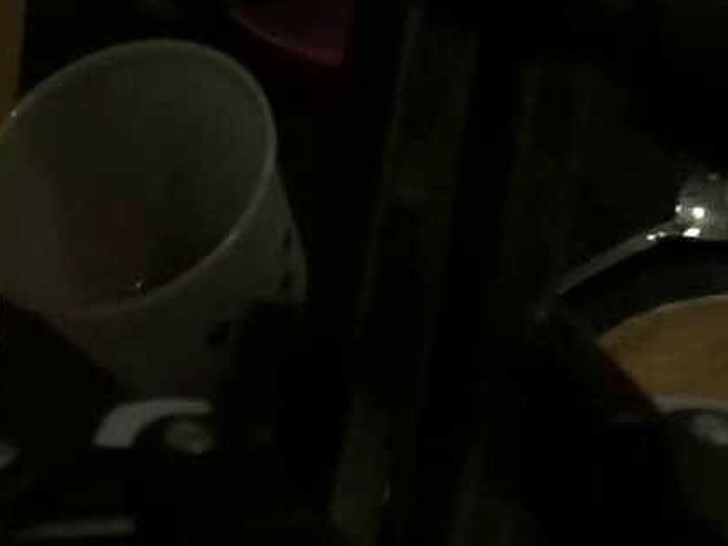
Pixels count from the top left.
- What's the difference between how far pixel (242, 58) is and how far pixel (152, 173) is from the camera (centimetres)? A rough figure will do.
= 20
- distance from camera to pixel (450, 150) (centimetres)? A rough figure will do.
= 15
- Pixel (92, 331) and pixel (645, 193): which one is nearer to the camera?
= pixel (92, 331)
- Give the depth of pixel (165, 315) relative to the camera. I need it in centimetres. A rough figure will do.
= 36
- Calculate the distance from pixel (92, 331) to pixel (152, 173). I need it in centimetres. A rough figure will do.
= 8
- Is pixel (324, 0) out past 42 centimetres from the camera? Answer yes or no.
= yes
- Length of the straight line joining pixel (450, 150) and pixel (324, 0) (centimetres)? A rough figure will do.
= 48
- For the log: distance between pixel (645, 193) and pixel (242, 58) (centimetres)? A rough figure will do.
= 21
